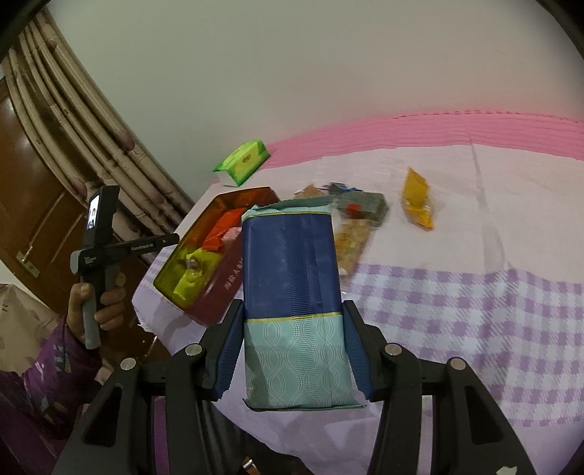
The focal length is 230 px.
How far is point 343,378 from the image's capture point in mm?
91

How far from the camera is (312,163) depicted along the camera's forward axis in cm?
46.7

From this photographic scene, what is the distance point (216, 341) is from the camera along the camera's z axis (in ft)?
0.263

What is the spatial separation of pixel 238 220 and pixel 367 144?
0.990 ft

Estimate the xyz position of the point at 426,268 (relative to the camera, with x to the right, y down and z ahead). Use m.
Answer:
(0.138, 0.030, 0.207)

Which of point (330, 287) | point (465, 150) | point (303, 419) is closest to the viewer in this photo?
point (330, 287)

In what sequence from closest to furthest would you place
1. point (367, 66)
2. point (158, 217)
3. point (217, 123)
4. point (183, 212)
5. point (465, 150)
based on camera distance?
point (465, 150)
point (367, 66)
point (217, 123)
point (158, 217)
point (183, 212)

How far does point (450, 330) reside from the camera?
0.509 ft

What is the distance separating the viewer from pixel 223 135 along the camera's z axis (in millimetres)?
726

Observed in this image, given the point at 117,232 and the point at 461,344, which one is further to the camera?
the point at 117,232

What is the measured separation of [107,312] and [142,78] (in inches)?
33.90

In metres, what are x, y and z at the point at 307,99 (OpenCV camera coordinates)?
(0.038, -0.349, 0.511)

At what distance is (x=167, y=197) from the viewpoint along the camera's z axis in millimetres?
1110

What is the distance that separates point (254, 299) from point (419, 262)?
7.32 inches

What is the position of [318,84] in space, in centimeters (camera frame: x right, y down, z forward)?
(6.3, -36.7, 46.3)

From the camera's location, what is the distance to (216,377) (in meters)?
0.063

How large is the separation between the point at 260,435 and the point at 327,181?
0.384m

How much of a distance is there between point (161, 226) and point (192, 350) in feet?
3.936

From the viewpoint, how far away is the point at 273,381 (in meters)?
0.092

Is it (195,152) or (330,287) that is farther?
(195,152)

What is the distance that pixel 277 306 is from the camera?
10.4cm

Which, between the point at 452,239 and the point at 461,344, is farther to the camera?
the point at 452,239

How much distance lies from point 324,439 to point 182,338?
0.262 m
